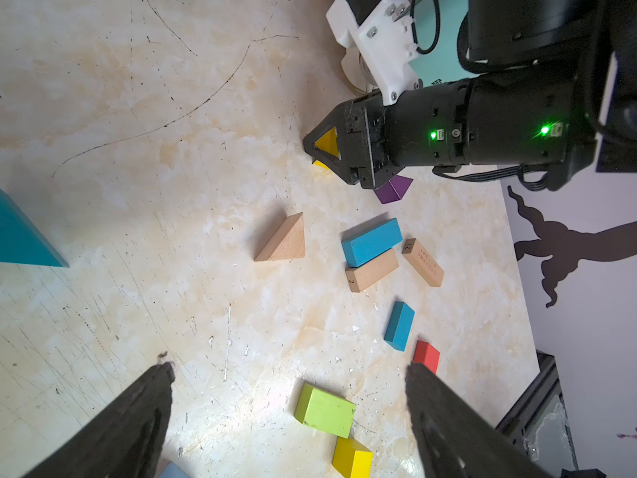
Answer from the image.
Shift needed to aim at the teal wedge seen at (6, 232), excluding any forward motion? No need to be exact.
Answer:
left by 15 cm / up by 2 cm
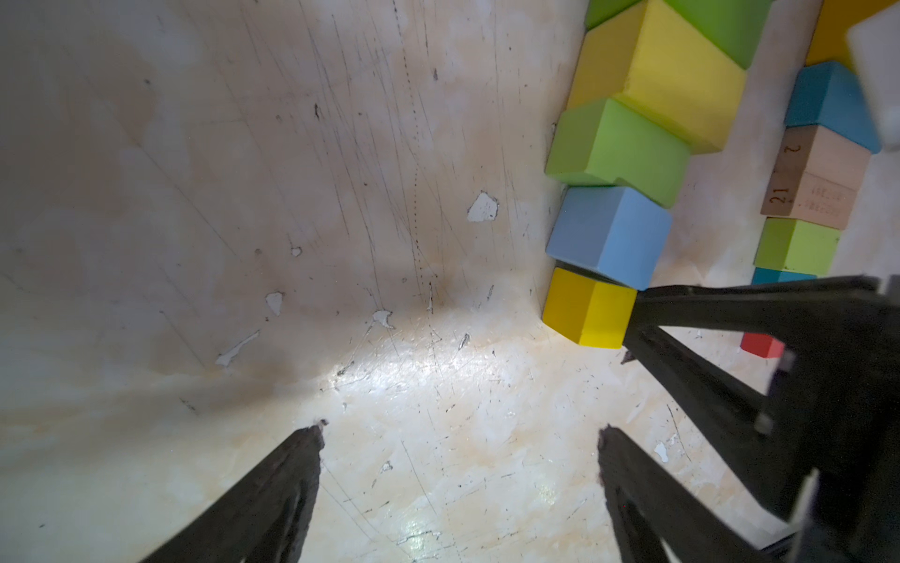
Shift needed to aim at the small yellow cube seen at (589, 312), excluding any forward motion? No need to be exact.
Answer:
right by 5 cm / up by 2 cm
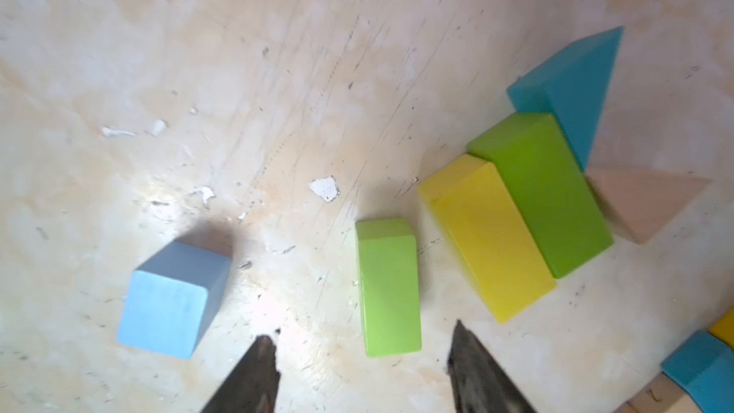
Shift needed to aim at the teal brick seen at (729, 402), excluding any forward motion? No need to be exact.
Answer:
right by 19 cm / down by 9 cm
